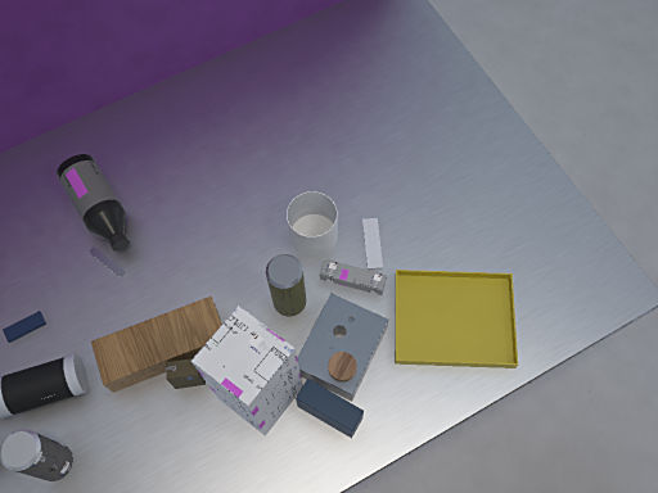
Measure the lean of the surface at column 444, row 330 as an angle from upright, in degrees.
90

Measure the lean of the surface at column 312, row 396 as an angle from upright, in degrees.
90

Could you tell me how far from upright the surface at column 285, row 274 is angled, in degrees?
90

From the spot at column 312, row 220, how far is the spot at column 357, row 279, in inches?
5

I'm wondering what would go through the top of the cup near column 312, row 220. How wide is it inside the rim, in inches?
3

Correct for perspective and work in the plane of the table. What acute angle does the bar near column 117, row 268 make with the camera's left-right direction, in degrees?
37

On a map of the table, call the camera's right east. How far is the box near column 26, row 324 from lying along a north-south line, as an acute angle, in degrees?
62

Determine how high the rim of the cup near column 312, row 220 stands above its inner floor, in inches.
3

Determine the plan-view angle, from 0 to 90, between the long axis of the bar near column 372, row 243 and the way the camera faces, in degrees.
3

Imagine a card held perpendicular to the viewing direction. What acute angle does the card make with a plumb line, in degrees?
66

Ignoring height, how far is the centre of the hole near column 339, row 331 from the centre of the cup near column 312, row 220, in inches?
7

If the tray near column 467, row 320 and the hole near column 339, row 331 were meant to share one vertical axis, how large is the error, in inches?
7

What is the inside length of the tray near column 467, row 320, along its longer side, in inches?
7

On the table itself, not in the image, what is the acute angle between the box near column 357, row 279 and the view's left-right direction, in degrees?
16

